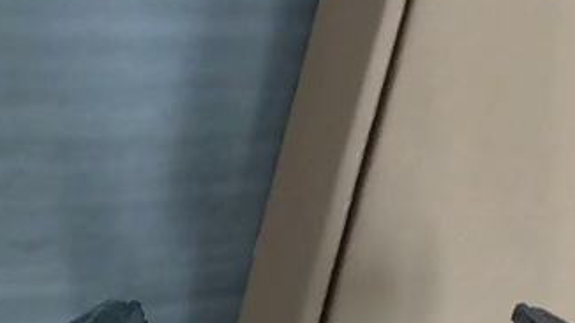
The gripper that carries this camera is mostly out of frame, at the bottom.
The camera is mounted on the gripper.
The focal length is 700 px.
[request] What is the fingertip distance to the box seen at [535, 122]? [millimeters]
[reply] Looks like 84 mm.
